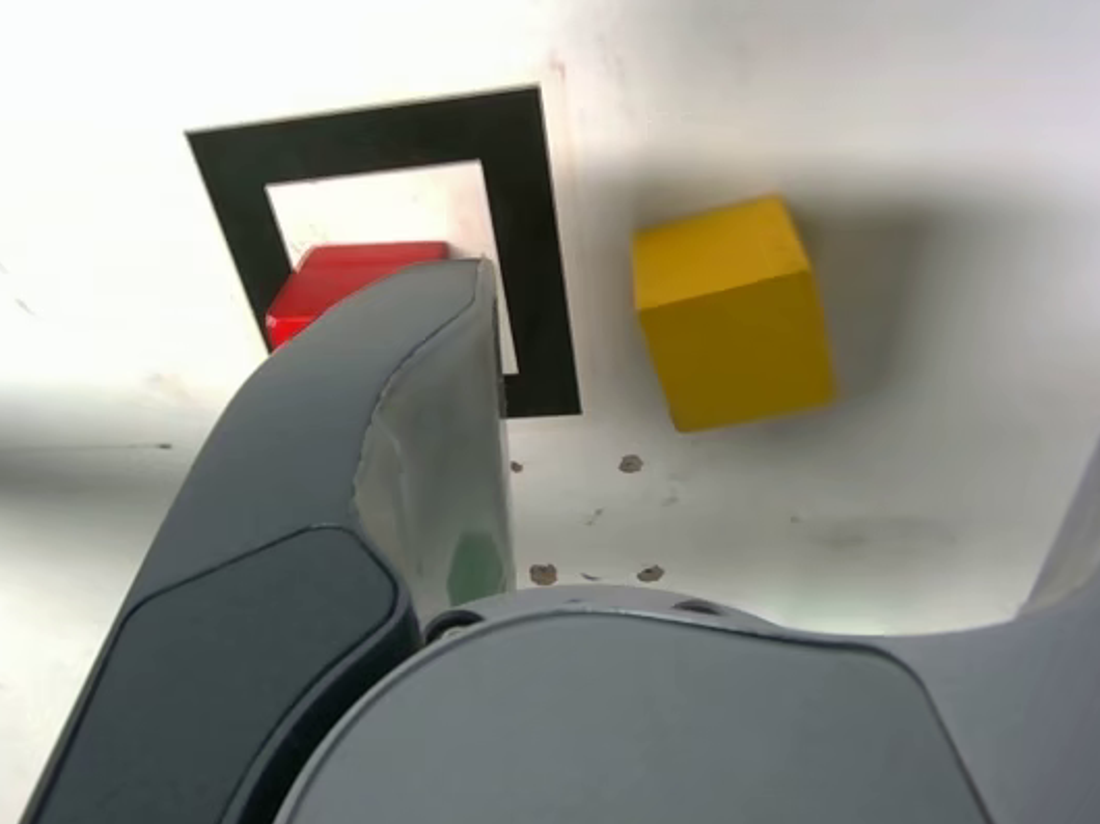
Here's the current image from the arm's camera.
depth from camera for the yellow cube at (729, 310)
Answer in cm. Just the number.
18.6

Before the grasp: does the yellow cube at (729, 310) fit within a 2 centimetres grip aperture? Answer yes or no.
no

